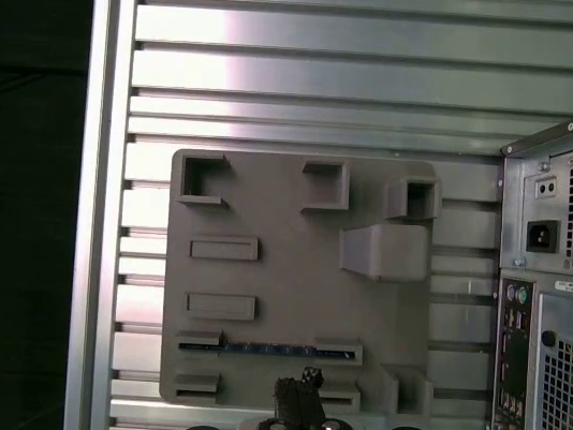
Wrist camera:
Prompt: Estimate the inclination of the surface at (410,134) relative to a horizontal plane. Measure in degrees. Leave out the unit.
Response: 0

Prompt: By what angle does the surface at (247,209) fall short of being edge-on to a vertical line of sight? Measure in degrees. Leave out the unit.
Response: 89

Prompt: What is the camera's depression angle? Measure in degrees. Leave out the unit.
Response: 86

